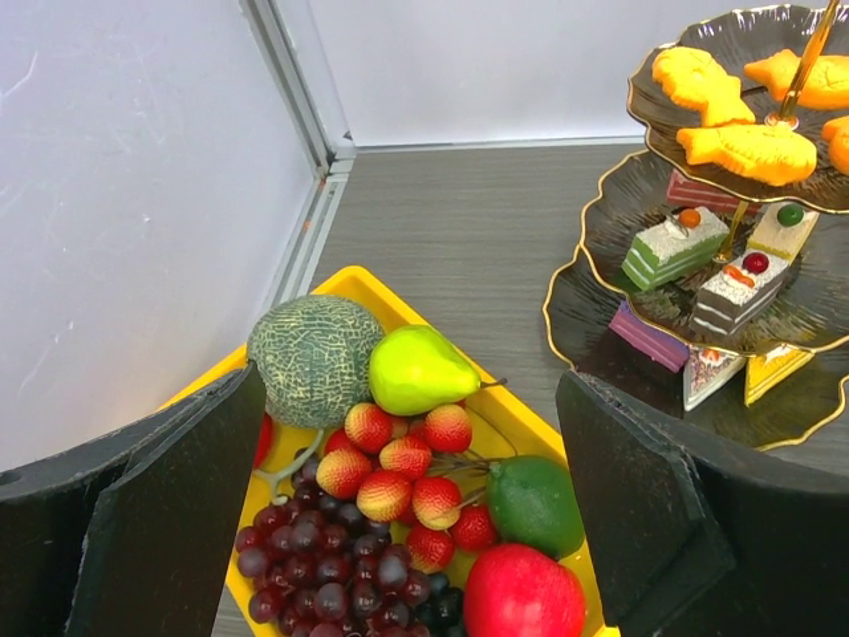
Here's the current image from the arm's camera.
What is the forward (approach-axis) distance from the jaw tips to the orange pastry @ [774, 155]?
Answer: Roughly 13.1 centimeters.
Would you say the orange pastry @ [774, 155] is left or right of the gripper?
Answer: I'd say right.
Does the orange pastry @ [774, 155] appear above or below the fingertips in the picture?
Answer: The orange pastry @ [774, 155] appears above the fingertips in the picture.
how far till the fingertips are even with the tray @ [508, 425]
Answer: The tray @ [508, 425] is 12.3 centimeters ahead.
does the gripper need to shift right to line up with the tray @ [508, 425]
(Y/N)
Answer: Y.
